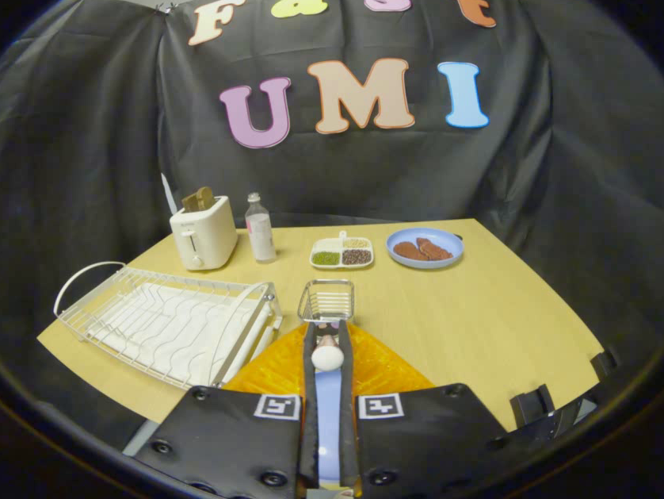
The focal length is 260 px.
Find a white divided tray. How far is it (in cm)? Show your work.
Position in the image: (334, 243)
Edge pixels: (312, 251), (373, 248)
Size in the image = √((373 - 312)² + (251 - 248)²) = 61 px
Physical size ≈ 15.8 cm
Depth = focal length · physical size / size in the image = 260 · 15.8 / 61 = 67.3 cm
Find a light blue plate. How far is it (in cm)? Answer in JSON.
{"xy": [436, 236], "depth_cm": 66.6}
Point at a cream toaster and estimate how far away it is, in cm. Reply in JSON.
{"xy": [204, 232], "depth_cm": 58.4}
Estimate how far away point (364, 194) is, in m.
0.932
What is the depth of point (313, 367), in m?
0.089
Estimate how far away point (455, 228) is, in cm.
73.5
